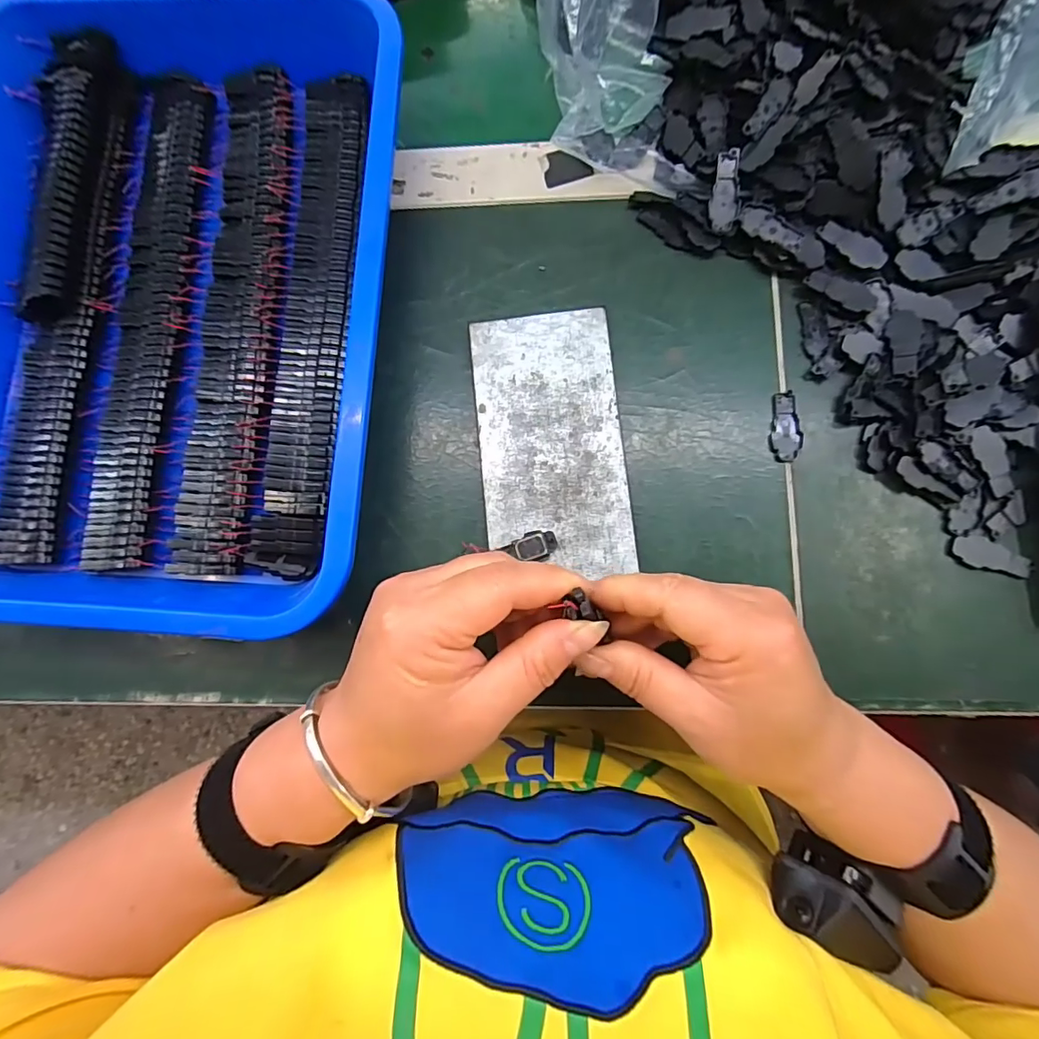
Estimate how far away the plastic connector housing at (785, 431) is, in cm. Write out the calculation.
Edge pixels: (779, 392), (789, 463)
Actual size ≈ 4.0 cm
Size in pixels = sqrt((789 - 779)^2 + (463 - 392)^2) = 72 px
Focal length ≈ 510 px
Depth = focal length * actual size / size in pixels = 510 * 4.0 / 72 = 28.3 cm
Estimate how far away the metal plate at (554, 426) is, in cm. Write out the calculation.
Edge pixels: (554, 312), (588, 578)
Actual size ≈ 15.0 cm
Size in pixels = sqrt((588 - 554)^2 + (578 - 312)^2) = 268 px
Depth = focal length * actual size / size in pixels = 510 * 15.0 / 268 = 28.5 cm
